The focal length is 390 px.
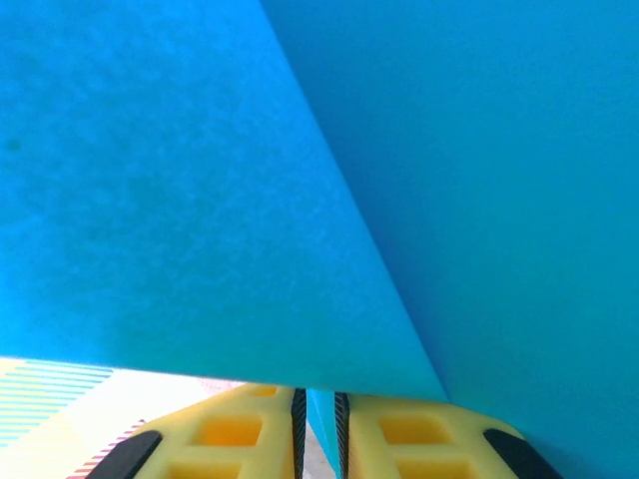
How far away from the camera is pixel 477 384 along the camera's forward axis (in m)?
0.07

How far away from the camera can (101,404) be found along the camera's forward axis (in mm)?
585

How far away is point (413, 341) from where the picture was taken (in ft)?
0.21

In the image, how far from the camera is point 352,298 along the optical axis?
0.06 m

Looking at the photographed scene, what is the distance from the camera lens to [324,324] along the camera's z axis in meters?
0.06

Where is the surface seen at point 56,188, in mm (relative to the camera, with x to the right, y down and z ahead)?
(-30, -6, 46)

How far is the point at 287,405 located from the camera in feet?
0.23

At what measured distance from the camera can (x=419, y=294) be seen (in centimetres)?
6.1

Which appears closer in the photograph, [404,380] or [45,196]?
[45,196]

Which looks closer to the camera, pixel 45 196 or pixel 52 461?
pixel 45 196

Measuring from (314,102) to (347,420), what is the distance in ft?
0.18

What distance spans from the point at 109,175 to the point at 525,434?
7.3 centimetres

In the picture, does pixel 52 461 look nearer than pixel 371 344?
No

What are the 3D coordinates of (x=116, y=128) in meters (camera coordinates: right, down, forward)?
(-0.023, -0.013, 0.045)

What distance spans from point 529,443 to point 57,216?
77mm

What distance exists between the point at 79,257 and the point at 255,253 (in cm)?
2.2

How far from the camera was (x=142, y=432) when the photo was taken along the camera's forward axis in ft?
0.21

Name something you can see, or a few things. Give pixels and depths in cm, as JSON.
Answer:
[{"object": "paper", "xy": [200, 200], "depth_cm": 5.0}]
